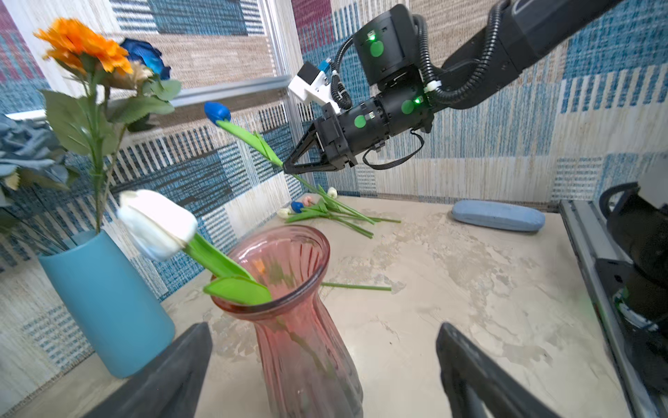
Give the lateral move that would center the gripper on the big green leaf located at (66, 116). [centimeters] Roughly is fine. Left 32 cm.
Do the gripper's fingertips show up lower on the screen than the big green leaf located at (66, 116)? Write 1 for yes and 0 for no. 1.
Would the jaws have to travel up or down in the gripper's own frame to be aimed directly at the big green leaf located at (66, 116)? Up.
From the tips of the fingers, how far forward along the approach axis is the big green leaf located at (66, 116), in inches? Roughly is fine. Approx. 10 in.
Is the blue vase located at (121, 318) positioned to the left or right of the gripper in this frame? Left.
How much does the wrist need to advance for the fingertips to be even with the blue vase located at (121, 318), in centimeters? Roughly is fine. Approx. 18 cm.
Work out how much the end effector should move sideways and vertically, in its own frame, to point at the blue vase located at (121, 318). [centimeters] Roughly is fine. Left 30 cm / down 22 cm.
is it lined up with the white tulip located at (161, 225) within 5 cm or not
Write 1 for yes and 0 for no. 0
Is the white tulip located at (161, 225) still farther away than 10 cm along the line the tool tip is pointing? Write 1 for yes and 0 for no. 0
